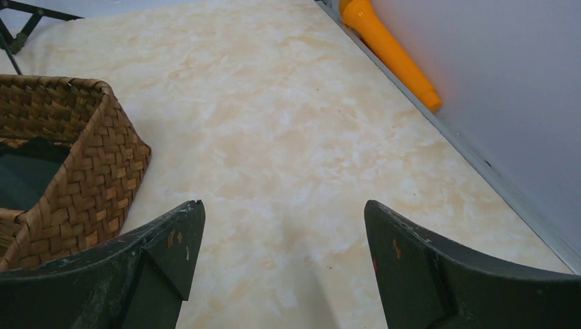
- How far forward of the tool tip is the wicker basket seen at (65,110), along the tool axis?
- around 11 cm
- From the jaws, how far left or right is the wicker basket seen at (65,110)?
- 18 cm left
